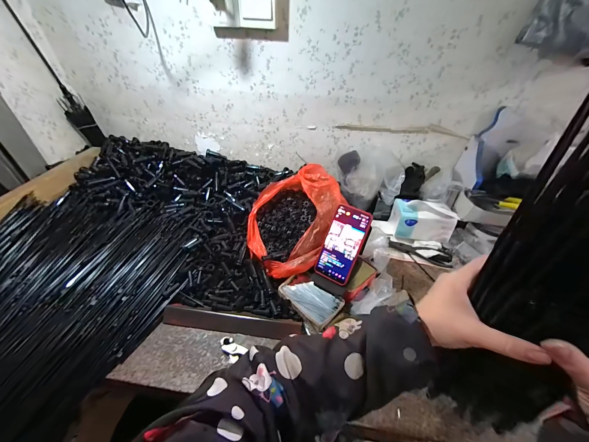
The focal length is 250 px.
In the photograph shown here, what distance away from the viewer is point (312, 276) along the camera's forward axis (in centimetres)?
56.8

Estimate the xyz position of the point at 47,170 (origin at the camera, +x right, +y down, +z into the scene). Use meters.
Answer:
(-0.772, -0.158, 0.776)

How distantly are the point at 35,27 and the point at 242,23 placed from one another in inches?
22.22

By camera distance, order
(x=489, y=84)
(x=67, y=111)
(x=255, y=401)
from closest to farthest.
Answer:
(x=255, y=401) → (x=489, y=84) → (x=67, y=111)

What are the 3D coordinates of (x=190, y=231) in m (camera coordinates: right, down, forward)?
(-0.274, 0.027, 0.654)

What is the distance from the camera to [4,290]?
0.54 metres

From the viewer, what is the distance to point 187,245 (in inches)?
24.32

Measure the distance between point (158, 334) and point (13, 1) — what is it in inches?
34.51

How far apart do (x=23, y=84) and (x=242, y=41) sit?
1.995ft

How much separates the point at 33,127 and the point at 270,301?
851 millimetres

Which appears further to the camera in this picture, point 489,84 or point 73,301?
point 489,84

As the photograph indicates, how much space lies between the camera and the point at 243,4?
560 mm

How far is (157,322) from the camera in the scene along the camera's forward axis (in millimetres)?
528

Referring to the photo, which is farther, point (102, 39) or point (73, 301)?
point (102, 39)

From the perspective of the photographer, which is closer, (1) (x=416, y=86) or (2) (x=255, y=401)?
(2) (x=255, y=401)

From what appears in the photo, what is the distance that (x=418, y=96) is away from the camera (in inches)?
26.58

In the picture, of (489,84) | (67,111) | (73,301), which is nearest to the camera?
(73,301)

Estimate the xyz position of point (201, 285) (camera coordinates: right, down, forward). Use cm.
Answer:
(-21.7, 15.0, 57.7)

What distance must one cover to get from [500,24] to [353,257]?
62.2 centimetres

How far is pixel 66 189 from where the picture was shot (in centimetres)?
76.5

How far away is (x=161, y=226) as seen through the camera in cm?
66.2

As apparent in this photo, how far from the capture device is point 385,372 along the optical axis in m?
0.27

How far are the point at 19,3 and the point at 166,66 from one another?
0.35 meters
